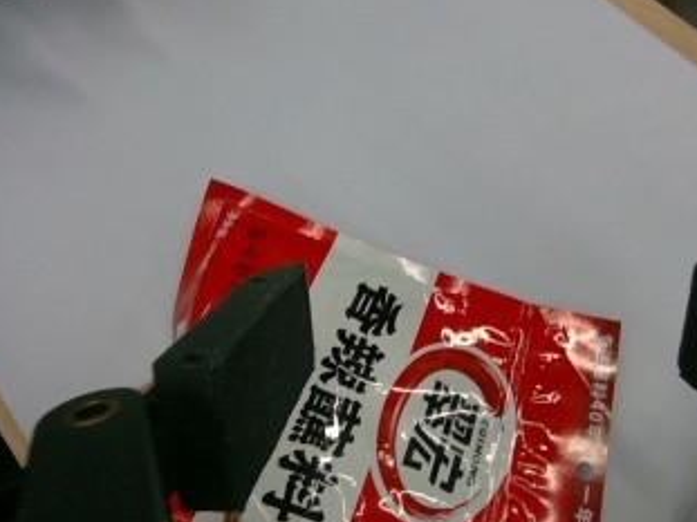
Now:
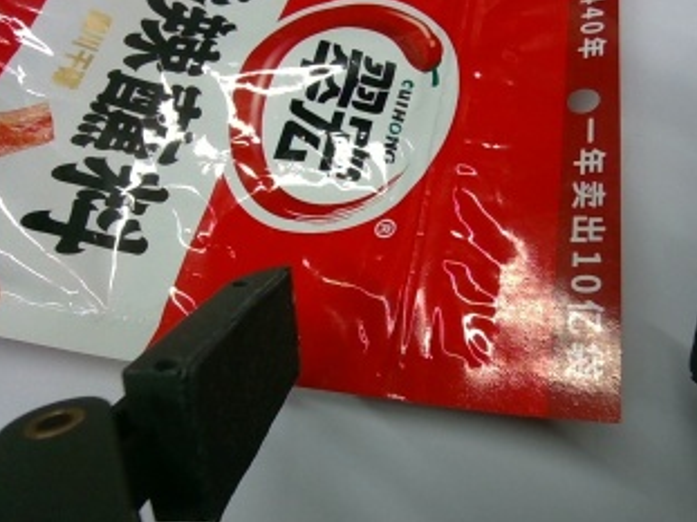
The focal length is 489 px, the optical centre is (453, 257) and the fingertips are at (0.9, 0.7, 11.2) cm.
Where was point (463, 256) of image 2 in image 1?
out of view
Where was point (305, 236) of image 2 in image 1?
out of view
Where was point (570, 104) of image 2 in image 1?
[578, 473]
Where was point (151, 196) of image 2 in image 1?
[327, 480]
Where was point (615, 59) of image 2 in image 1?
[606, 446]
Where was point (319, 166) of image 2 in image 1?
[429, 478]
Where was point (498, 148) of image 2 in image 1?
[534, 493]
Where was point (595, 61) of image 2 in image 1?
[594, 443]
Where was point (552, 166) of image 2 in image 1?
[562, 515]
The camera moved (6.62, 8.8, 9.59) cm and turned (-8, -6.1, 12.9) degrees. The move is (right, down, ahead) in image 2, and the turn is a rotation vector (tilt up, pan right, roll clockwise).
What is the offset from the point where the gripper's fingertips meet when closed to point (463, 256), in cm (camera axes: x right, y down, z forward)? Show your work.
In image 1: out of view, so can't triangulate
Estimated depth ≈ 11.3 cm
Right of the camera = (x - centre x) × depth / focal length = (463 - 453) × 11.3 / 489 = 0.2 cm
Down from the camera = (y - centre y) × depth / focal length = (256 - 257) × 11.3 / 489 = 0.0 cm
From the fingertips = (right, down, depth) - fingertips = (0.2, 0.0, 11.3) - (0.9, 0.7, 11.2) = (-0.7, -0.7, 0.1) cm
Between the fingers? yes
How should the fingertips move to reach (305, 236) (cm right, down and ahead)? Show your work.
In image 1: out of view, so can't triangulate
Estimated depth ≈ 12.0 cm
Right of the camera = (x - centre x) × depth / focal length = (305 - 453) × 12.0 / 489 = -3.6 cm
Down from the camera = (y - centre y) × depth / focal length = (236 - 257) × 12.0 / 489 = -0.5 cm
From the fingertips = (right, down, depth) - fingertips = (-3.6, -0.5, 12.0) - (0.9, 0.7, 11.2) = (-4.5, -1.2, 0.8) cm
Between the fingers? maybe
